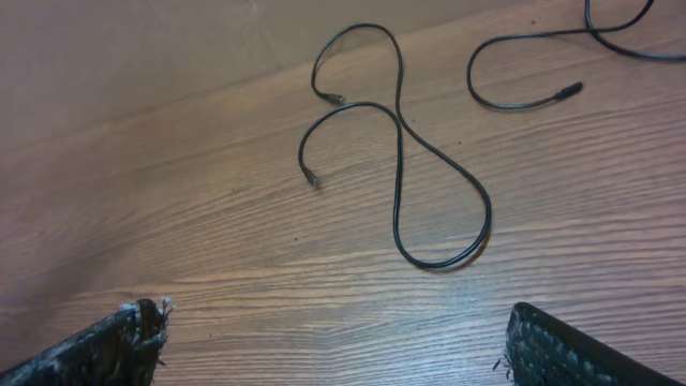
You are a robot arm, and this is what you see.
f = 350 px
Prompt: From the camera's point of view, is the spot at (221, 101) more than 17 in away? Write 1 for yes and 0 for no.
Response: 1

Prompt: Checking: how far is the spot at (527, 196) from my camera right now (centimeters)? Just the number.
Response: 34.0

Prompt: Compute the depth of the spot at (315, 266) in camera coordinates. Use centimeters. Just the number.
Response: 36.6

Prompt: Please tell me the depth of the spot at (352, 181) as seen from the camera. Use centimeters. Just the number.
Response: 41.8

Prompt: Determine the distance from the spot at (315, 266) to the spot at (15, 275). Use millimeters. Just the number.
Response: 476

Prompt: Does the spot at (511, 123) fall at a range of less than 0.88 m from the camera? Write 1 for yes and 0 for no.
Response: 1

